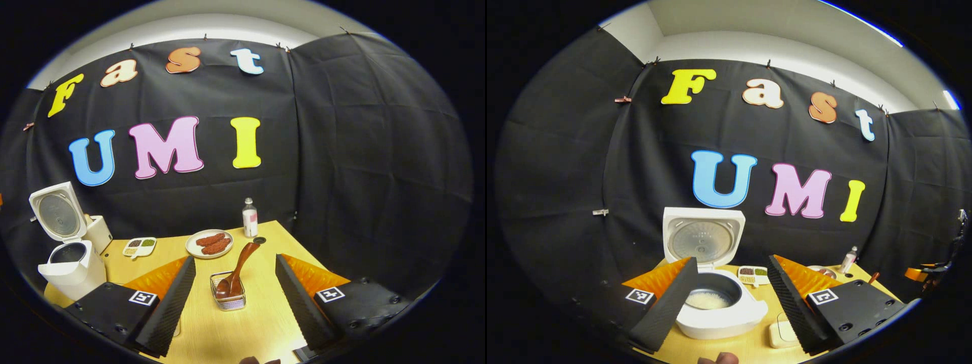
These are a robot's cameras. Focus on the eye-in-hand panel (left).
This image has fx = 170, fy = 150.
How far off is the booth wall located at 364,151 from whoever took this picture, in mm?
Roughly 573 millimetres.
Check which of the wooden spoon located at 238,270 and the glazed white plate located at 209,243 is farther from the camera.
The glazed white plate.
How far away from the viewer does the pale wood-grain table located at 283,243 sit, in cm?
Roughly 58.2 centimetres.
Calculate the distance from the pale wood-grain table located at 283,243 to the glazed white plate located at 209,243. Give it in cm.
Roughly 29.7 centimetres.
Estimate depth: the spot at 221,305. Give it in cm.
Roughly 26.6 centimetres.
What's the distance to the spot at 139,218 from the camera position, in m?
Roughly 0.722 metres.
